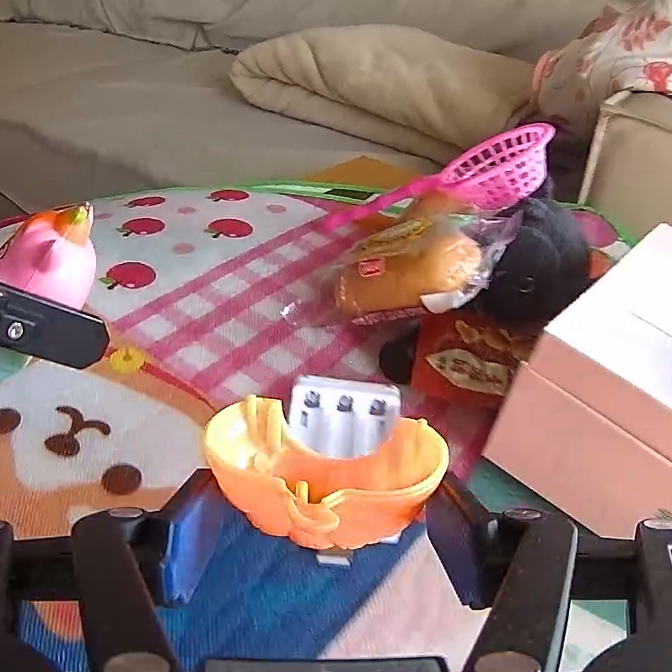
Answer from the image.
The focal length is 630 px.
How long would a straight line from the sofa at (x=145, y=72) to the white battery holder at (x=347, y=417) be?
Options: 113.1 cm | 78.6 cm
113.1 cm
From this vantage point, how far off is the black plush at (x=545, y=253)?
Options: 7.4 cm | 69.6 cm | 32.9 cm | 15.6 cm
32.9 cm
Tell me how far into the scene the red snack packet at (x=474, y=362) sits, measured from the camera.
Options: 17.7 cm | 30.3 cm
30.3 cm
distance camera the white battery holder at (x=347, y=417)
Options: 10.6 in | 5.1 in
5.1 in
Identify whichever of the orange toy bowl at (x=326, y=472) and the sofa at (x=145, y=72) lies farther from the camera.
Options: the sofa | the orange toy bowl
the sofa
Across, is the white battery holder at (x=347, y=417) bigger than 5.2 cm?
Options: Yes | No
No
